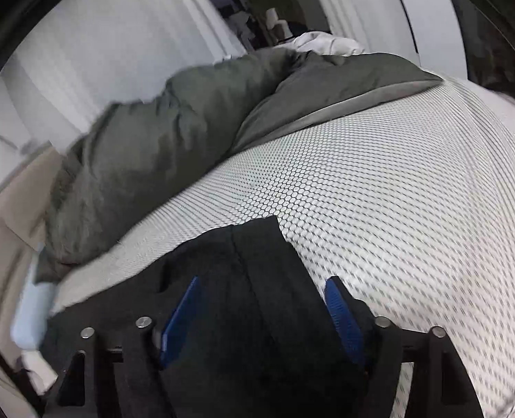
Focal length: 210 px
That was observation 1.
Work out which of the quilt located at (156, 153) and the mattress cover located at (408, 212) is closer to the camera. The mattress cover
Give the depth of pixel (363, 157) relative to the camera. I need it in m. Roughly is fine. Approximately 0.28 m
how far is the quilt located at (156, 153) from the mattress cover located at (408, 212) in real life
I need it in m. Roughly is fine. Approximately 0.46 m
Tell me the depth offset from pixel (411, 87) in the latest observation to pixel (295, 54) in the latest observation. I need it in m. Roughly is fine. Approximately 0.22 m
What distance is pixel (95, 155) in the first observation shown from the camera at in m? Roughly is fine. Approximately 0.45 m
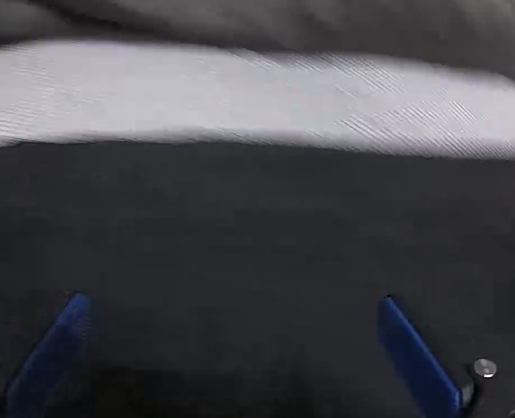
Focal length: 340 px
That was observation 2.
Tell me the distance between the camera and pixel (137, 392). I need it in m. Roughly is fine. Approximately 0.17 m
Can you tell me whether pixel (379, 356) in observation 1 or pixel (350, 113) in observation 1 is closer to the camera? Pixel (379, 356) in observation 1
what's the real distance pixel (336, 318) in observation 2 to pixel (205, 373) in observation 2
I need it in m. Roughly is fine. Approximately 0.09 m
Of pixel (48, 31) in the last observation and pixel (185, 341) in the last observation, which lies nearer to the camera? Pixel (185, 341) in the last observation
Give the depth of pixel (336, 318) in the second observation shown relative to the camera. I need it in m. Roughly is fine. Approximately 0.20 m
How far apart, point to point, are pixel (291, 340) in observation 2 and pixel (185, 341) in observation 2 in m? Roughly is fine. Approximately 0.06 m
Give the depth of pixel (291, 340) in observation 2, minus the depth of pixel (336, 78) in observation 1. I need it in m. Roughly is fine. -0.19 m
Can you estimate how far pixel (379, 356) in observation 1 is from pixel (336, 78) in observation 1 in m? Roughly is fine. Approximately 0.50 m
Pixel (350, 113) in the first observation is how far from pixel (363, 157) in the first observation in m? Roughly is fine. Approximately 0.15 m
